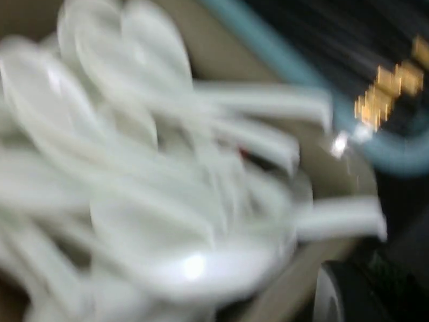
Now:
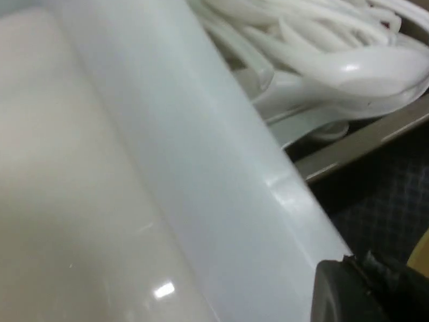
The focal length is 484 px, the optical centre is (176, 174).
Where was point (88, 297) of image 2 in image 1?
out of view
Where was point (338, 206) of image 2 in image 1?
out of view
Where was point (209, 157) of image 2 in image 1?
out of view
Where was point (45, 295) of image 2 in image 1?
out of view
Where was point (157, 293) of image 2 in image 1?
out of view
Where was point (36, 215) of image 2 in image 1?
out of view
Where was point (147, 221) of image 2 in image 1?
out of view
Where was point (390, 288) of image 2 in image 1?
on the gripper
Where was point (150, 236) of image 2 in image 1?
out of view
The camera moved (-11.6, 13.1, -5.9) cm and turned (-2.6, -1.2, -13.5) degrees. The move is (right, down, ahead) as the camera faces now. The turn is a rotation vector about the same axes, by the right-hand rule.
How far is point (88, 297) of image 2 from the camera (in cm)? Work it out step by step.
In image 1: out of view, so can't triangulate
Depth by eye ~ 33.4 cm
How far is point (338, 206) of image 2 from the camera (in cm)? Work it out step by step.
In image 1: out of view, so can't triangulate
Depth by eye ~ 37.3 cm
